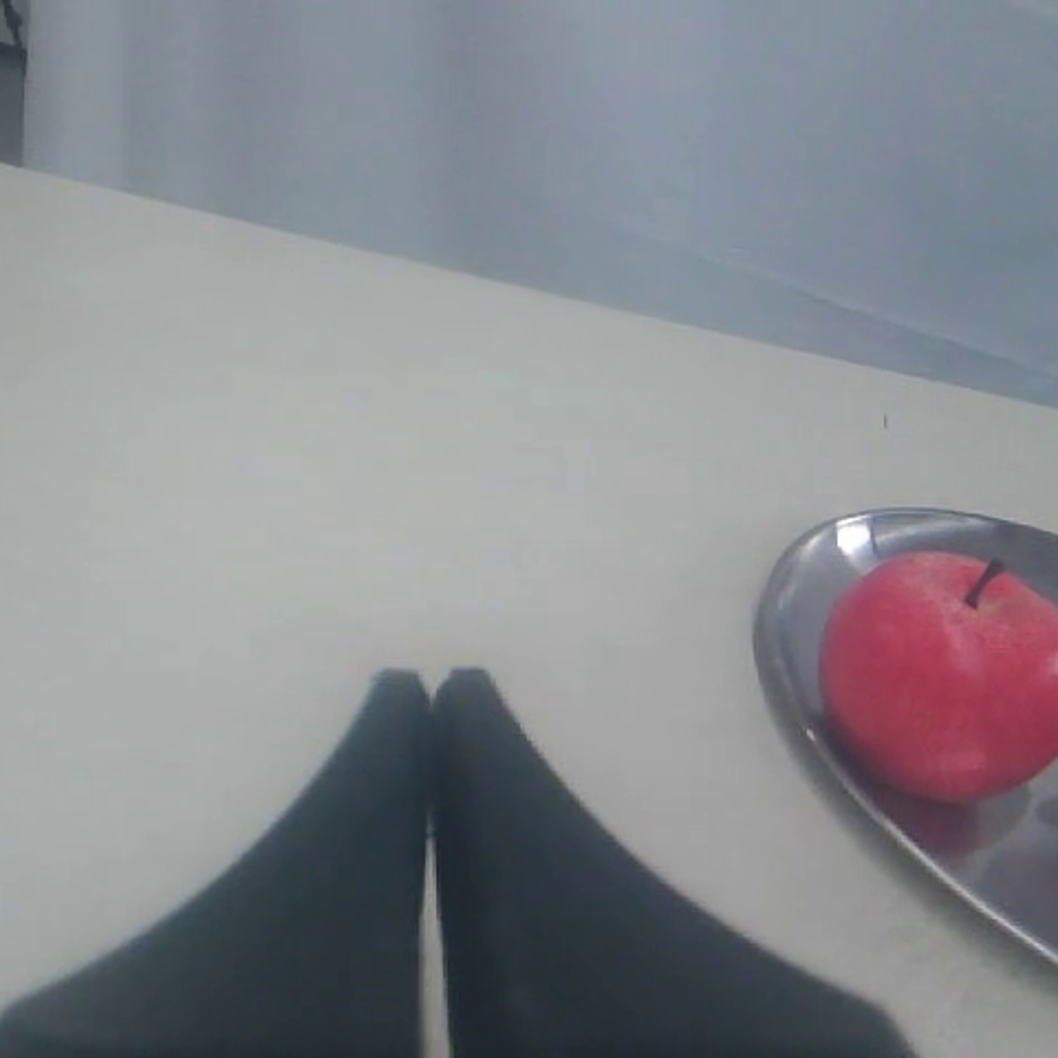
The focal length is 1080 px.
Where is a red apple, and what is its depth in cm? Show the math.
Position in the image: (951, 673)
Opposite edges: (875, 775), (1022, 582)
Span in pixels = sqrt((1022 - 875)^2 + (775 - 582)^2) = 243 px
Real span ≈ 7.9 cm
Depth = focal length * real span / span in pixels = 1080 * 7.9 / 243 = 35.1 cm
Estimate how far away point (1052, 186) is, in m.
0.944
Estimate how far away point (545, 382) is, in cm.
57.4
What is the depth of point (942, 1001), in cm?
30.5
